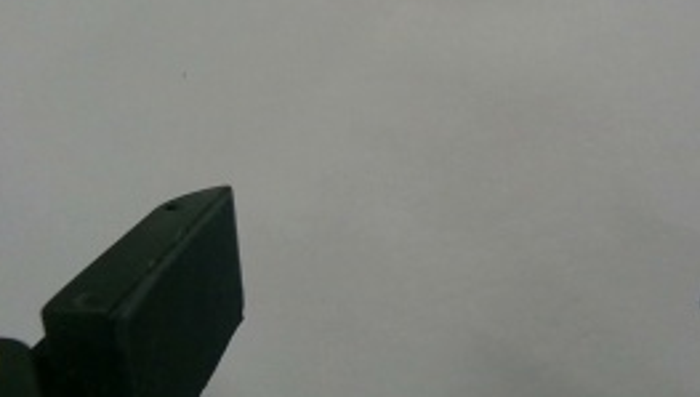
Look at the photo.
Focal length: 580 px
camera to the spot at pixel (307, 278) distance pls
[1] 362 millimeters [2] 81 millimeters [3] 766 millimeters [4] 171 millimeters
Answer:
4
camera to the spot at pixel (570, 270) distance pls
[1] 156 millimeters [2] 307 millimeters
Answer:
1
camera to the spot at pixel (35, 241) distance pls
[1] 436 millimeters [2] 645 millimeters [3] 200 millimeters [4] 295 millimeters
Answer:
3
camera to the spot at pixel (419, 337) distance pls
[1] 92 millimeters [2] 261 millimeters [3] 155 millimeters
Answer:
3
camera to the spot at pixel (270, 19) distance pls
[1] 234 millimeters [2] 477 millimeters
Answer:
1
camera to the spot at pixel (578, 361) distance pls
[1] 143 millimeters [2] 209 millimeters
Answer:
1
